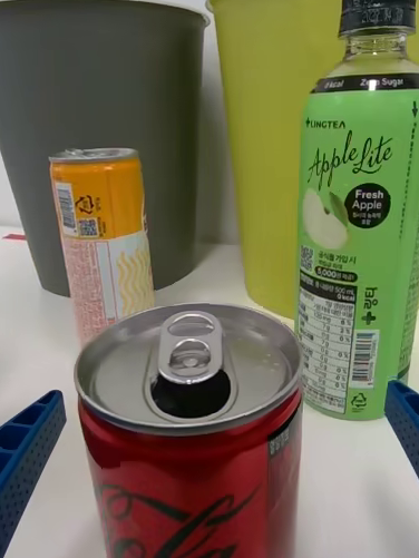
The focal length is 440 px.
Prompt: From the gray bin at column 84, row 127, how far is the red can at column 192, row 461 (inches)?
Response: Best guess: 11.7in.

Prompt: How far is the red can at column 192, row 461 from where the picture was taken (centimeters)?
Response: Around 8.1cm.

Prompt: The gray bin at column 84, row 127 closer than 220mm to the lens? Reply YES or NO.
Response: NO

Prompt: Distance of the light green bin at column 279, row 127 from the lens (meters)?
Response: It's 0.281m away.

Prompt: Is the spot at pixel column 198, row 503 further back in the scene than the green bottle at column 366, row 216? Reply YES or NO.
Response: NO

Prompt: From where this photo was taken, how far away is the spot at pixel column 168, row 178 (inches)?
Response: Roughly 14.6in from the viewpoint.

